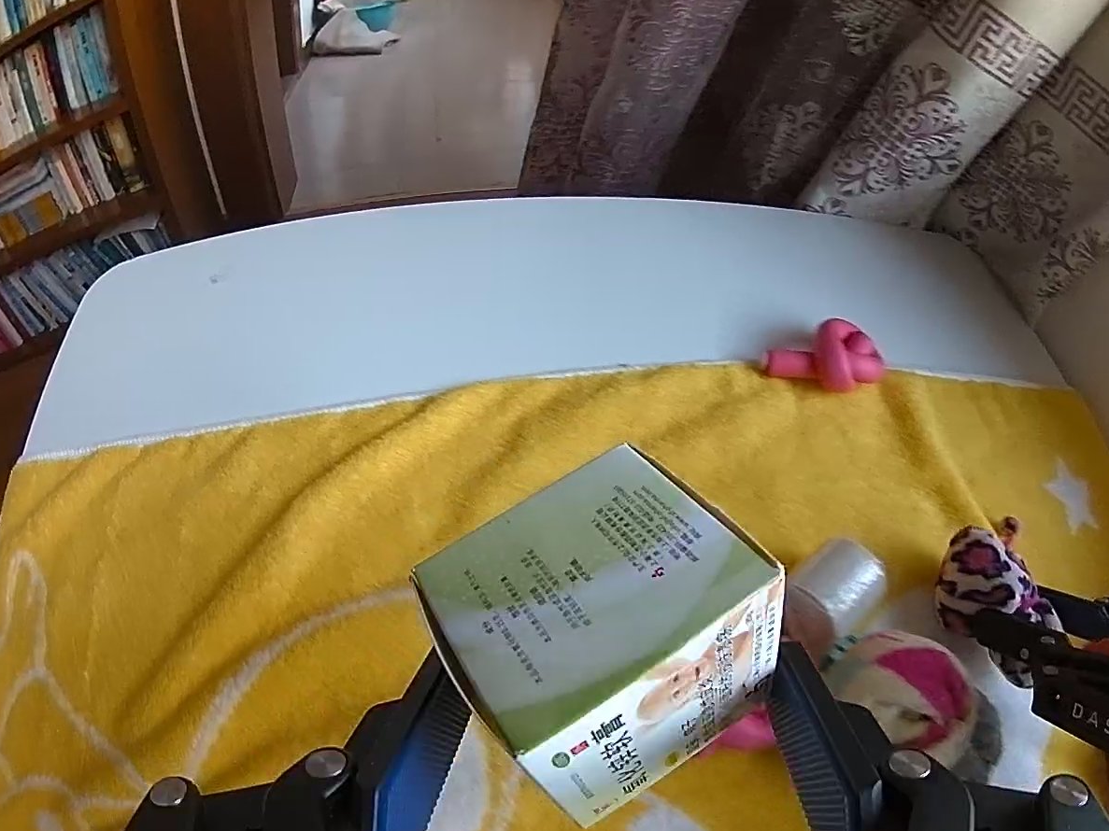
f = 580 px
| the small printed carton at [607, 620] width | 5.3 cm |
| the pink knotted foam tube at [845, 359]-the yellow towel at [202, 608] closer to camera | the yellow towel |
